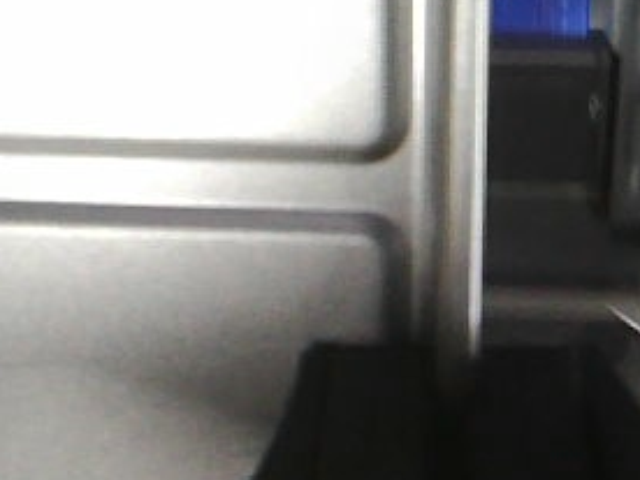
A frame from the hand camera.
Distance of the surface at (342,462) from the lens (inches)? 4 inches.
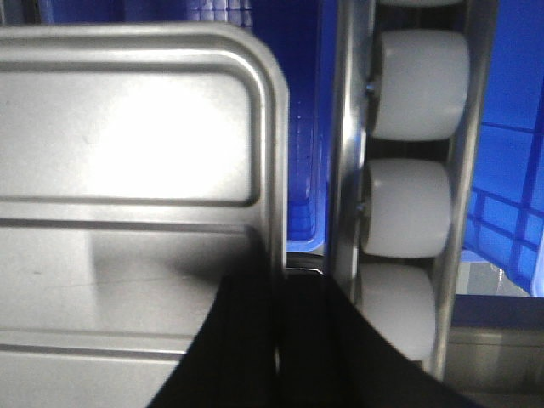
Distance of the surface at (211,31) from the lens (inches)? 4 inches.
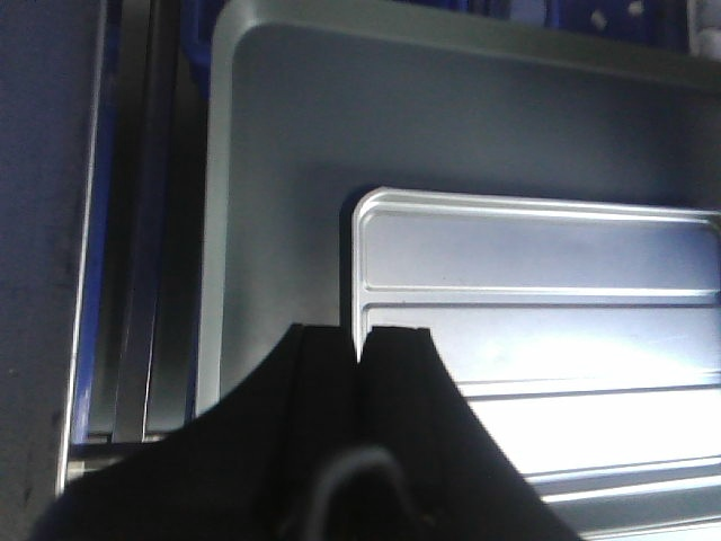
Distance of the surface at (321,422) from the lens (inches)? 3 inches.
